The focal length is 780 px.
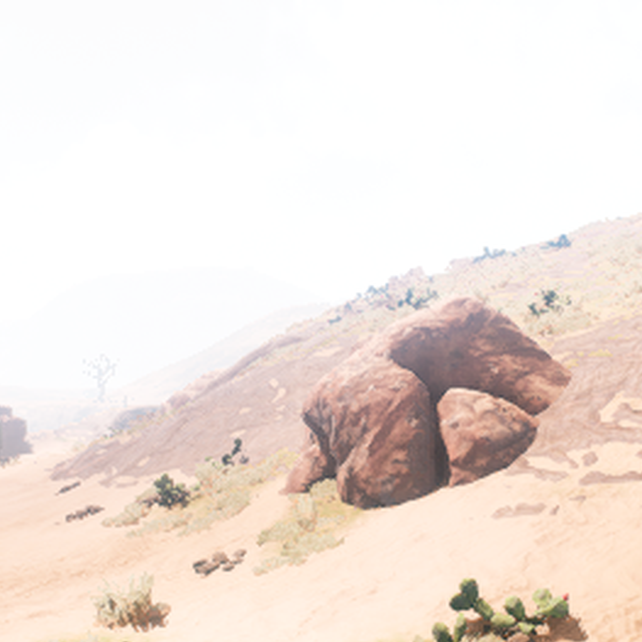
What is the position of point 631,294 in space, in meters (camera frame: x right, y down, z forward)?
(5.81, -0.44, 14.33)

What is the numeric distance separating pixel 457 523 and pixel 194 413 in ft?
38.1

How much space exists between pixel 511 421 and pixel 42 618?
5.96m

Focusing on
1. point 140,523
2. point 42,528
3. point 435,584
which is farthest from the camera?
point 42,528

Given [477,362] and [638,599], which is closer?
[638,599]

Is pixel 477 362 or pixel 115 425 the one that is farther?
pixel 115 425

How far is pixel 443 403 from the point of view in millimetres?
10474

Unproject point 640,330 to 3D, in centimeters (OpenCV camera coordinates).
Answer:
(485, 20, 1155)

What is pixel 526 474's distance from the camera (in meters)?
9.10

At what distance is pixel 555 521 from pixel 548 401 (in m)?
3.22

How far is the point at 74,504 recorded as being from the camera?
52.1 ft

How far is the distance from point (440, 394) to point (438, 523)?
2827 mm

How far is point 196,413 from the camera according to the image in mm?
18866

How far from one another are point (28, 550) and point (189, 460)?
442cm

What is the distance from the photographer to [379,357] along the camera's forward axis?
36.5 ft

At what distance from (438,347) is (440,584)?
477 cm

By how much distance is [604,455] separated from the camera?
881cm

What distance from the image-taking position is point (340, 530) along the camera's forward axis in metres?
9.22

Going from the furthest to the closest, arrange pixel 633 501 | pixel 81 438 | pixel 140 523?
pixel 81 438 → pixel 140 523 → pixel 633 501

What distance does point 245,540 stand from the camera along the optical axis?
974 cm

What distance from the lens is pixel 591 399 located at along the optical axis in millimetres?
10281

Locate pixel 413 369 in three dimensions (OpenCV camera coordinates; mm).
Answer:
(1356, 752, 11109)

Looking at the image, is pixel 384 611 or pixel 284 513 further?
pixel 284 513
